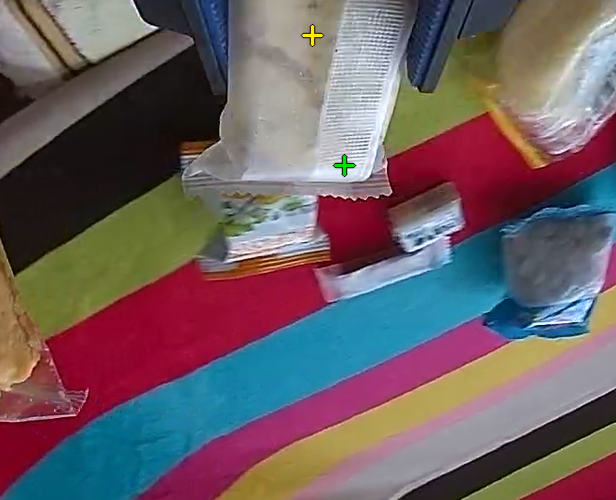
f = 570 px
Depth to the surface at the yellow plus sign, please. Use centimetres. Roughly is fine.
Roughly 11 centimeters
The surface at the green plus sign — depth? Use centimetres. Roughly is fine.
Roughly 13 centimeters
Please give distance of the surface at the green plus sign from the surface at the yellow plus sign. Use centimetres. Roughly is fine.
Roughly 3 centimeters
